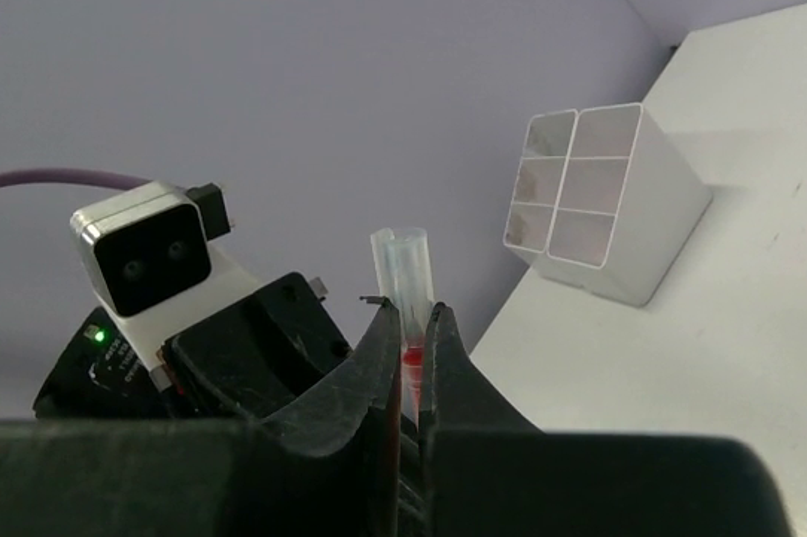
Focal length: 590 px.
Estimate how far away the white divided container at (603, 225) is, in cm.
59.9
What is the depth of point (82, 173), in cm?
58.0
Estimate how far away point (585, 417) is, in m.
0.55
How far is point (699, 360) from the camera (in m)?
0.49
